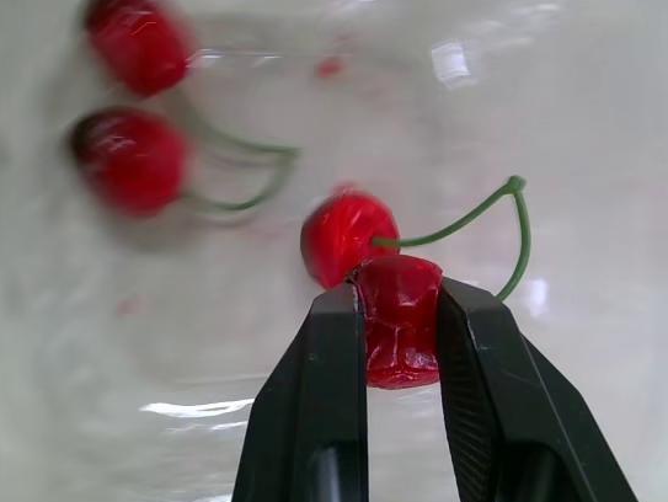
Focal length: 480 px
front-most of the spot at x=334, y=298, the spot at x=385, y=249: The spot at x=334, y=298
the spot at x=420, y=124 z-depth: 161 millimeters
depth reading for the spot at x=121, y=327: 148 millimeters
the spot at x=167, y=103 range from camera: 145 millimeters
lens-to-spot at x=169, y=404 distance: 152 millimeters
